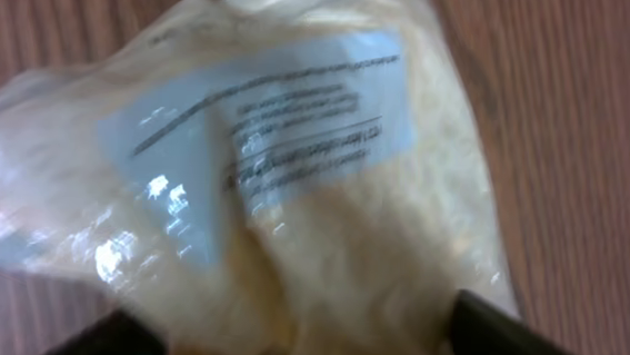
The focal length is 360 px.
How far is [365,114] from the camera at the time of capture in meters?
0.12

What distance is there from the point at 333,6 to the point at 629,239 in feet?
0.50

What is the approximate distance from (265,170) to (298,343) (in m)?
0.06

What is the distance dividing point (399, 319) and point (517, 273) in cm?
5.3

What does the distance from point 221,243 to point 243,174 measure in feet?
0.07

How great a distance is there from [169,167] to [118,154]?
15 mm

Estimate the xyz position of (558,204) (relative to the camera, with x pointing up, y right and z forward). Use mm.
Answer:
(-11, 96, 144)

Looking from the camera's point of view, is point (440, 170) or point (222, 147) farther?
point (440, 170)

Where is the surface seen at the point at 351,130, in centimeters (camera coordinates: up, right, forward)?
(1.6, 1.2, 12.2)

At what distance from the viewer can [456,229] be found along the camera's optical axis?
0.13 m

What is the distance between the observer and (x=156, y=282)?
10.6cm

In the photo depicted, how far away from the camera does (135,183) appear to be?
0.10m

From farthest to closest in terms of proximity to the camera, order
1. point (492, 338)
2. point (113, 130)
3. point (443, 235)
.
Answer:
point (443, 235) > point (113, 130) > point (492, 338)

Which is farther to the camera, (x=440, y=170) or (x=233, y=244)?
(x=440, y=170)

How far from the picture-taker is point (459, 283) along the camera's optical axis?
0.13 meters

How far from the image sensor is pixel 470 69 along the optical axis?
13.5 centimetres

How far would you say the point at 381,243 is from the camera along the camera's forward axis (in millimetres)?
125

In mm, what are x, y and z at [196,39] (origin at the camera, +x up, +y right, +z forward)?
(44, -38, 114)

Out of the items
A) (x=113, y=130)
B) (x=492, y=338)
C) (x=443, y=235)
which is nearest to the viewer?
(x=492, y=338)

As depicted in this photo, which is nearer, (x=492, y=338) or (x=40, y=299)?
(x=492, y=338)

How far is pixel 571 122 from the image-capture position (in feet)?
0.47

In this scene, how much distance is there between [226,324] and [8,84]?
98 millimetres

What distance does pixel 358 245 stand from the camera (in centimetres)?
12.3
